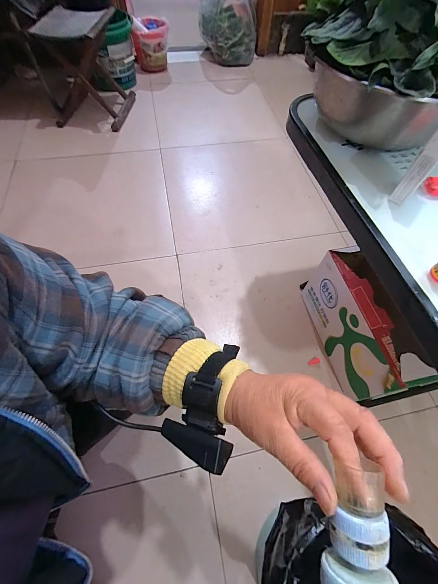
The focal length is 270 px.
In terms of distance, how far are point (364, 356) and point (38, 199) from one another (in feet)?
4.121

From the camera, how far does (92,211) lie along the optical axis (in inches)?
39.88

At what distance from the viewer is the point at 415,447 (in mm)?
644

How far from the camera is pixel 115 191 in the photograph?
106.1cm

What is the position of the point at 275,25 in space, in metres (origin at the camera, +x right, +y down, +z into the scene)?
(0.362, -1.705, 1.675)

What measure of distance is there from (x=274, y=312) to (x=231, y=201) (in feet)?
1.653

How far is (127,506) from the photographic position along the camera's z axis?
56.9 centimetres

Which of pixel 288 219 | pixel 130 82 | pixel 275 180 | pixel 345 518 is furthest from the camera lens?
pixel 130 82

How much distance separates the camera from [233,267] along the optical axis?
0.879 metres

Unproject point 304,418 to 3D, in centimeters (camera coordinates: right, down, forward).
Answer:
(6.5, 9.5, 20.0)

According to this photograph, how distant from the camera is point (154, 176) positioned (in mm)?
1103

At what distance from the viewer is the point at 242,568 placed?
1.744 feet

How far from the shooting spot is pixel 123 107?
1.423 m

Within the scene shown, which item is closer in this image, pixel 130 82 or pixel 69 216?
pixel 69 216

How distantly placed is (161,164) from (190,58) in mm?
1136

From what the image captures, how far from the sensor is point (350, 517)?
0.165 metres

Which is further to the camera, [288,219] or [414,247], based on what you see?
[288,219]

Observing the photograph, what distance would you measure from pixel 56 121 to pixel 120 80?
0.423 m

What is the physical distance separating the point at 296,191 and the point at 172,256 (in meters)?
0.592

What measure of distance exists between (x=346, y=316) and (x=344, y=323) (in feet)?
0.060

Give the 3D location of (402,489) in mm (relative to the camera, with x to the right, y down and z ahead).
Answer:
(118, 126, 170)

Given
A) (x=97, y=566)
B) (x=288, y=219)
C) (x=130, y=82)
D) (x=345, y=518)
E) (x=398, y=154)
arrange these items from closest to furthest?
(x=345, y=518)
(x=398, y=154)
(x=97, y=566)
(x=288, y=219)
(x=130, y=82)

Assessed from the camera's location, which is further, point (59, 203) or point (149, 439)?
point (59, 203)
